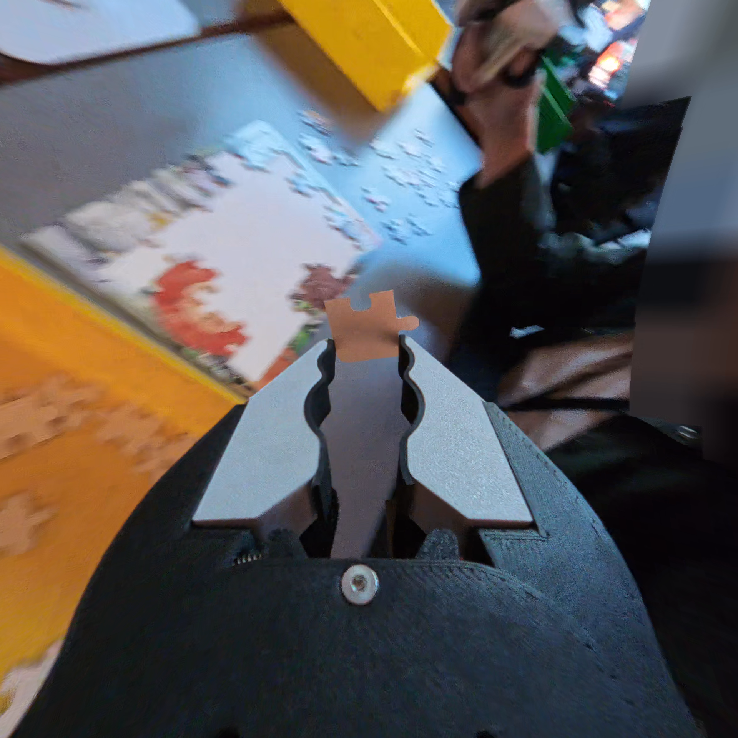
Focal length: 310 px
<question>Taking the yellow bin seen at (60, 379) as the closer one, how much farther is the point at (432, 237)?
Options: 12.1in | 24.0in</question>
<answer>12.1in</answer>
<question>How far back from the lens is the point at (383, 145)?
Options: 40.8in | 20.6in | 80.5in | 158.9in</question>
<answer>20.6in</answer>
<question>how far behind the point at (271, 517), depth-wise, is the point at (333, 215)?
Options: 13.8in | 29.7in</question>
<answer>13.8in</answer>
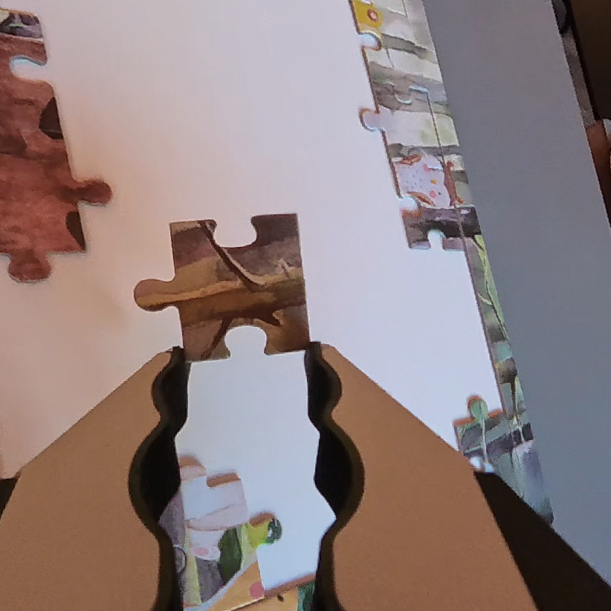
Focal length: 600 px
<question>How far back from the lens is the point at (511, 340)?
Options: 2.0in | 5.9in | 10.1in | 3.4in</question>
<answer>10.1in</answer>
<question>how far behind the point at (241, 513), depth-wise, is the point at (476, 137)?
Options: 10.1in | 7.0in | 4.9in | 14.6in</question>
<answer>4.9in</answer>
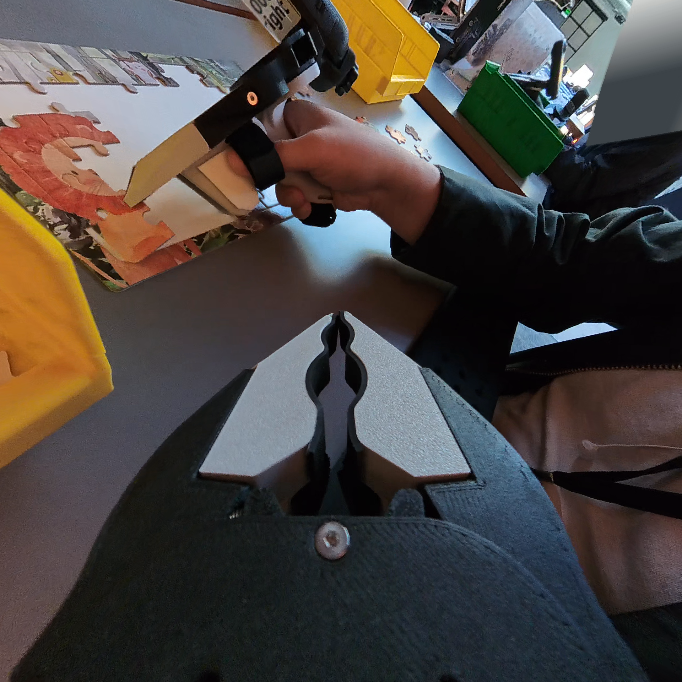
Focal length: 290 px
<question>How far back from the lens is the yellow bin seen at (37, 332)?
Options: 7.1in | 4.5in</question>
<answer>4.5in</answer>
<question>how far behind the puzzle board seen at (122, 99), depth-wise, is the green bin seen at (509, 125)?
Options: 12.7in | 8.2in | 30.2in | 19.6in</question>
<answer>19.6in</answer>
